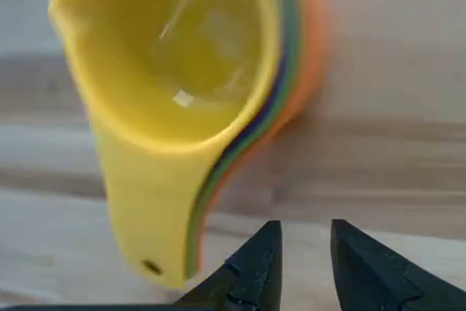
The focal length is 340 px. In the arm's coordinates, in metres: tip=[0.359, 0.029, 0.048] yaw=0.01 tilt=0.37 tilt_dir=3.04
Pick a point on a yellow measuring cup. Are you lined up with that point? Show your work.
Yellow measuring cup: pixel (173, 49)
Spot straight below the gripper: (343, 179)
Error right in the picture ≈ -0.063 m
Error up in the picture ≈ 0.059 m
Picture right, in the arm's axes = (cos(yaw), sin(yaw)) = (cos(0.01), sin(0.01)) = (1.000, 0.010)
Picture up, in the arm's axes = (-sin(yaw), cos(yaw)) = (-0.010, 1.000)
Move = error right × picture right + error up × picture up = -0.063 × (1.000, 0.010) + 0.059 × (-0.010, 1.000) = (-0.064, 0.058) m
Goal = tip + move = (0.359, 0.029) + (-0.064, 0.058) = (0.295, 0.087) m
Length of the move = √((-0.064)² + 0.058²) = 0.086 m
Lined up (within 0.02 m)? 0.086 ≥ 0.02, so no
